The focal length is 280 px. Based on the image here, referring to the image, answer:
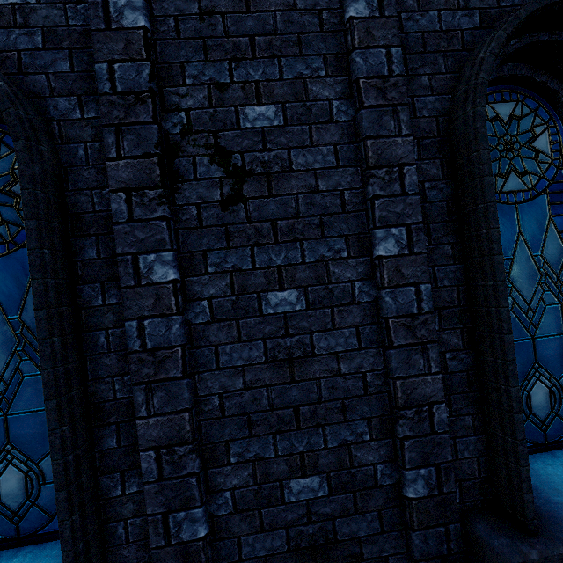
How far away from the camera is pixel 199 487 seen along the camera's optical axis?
212cm

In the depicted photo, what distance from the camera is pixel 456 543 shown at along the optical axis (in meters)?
2.27

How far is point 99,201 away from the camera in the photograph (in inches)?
85.0

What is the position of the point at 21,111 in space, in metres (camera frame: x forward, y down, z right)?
(1.92, -1.16, -1.77)

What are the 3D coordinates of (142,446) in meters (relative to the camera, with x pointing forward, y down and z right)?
(2.09, 1.22, -1.04)

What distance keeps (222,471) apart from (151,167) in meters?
2.41

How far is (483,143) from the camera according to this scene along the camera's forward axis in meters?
2.11

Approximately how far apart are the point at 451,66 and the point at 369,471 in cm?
346

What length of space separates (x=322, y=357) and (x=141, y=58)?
2.70 meters

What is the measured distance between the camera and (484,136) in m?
2.12

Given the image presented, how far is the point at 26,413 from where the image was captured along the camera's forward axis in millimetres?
2467

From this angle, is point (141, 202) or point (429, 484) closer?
point (141, 202)

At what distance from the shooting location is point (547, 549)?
201 centimetres

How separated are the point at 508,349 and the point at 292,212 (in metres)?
1.93

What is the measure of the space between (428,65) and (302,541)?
13.3 feet

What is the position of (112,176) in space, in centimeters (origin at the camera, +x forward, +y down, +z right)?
(211, -79, -127)

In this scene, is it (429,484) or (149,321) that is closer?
(149,321)

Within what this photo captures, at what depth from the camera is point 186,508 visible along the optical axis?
2105mm

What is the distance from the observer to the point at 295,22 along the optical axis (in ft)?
7.55

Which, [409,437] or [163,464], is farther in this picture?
[409,437]

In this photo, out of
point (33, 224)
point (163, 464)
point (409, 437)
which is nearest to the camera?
point (33, 224)

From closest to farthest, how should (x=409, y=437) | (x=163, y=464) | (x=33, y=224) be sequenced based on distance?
(x=33, y=224)
(x=163, y=464)
(x=409, y=437)

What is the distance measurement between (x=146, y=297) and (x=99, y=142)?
1.25 metres
